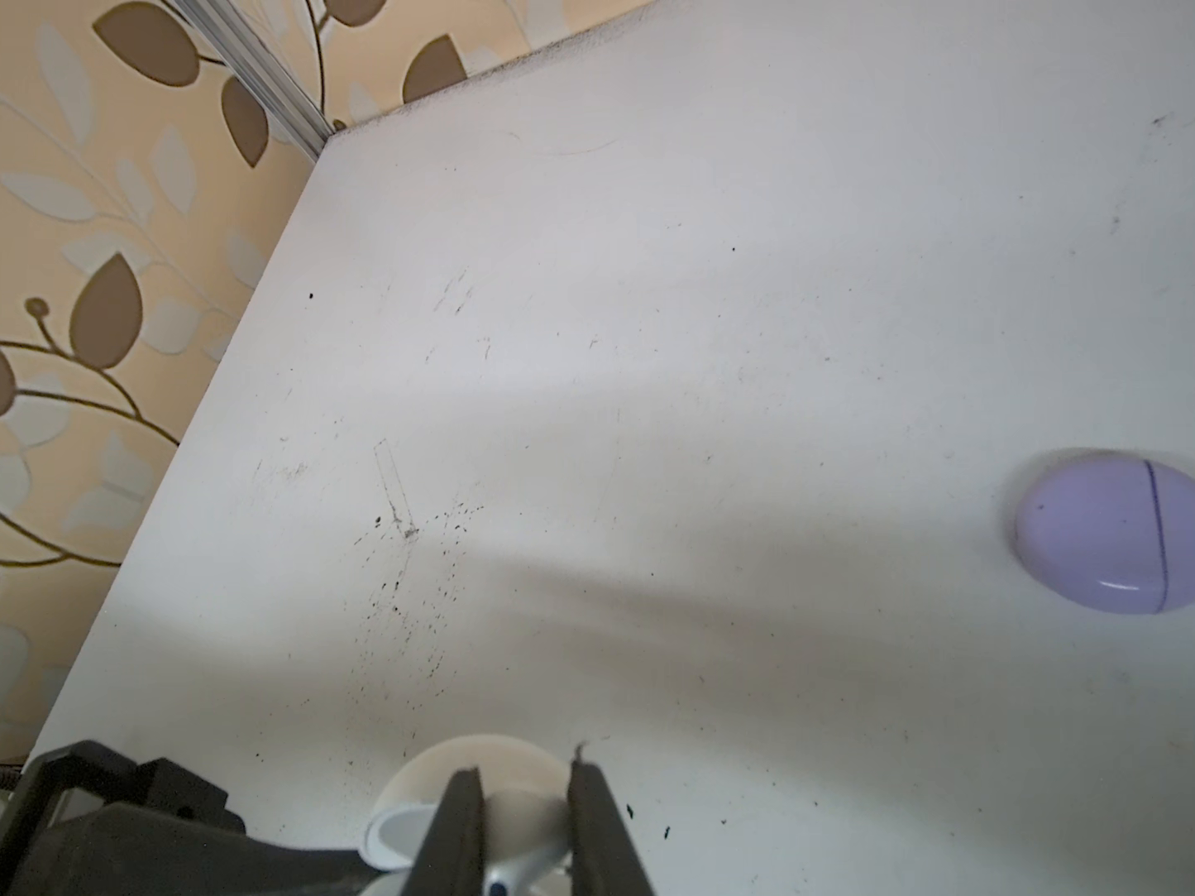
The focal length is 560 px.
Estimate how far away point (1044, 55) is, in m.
0.274
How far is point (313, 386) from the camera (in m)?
0.477
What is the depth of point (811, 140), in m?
0.323
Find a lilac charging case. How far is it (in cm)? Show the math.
Pixel: (1125, 532)
Opposite edges: (1103, 610), (1145, 459)
Span in the image = sqrt((1145 - 1103)**2 + (610 - 459)**2) = 157 px
Physical span ~ 4.8 cm
Distance from the camera = focal length * physical span / span in the image = 560 * 4.8 / 157 = 17.1 cm
